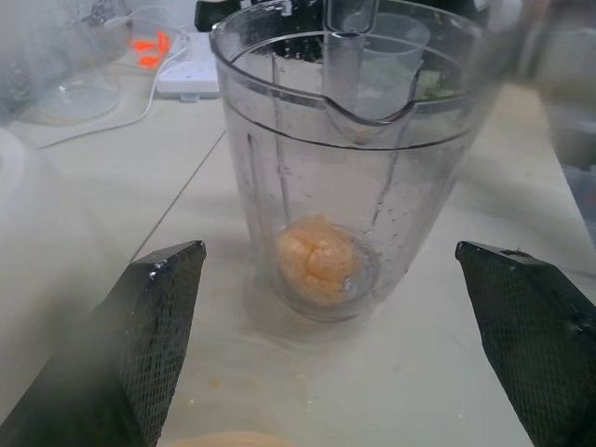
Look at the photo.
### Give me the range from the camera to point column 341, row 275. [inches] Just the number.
8.3

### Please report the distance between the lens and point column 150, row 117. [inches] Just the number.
17.6

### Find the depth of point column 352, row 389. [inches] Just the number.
8.8

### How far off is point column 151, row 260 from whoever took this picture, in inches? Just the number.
3.0

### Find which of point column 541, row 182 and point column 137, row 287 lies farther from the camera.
point column 541, row 182

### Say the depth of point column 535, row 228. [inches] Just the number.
13.1

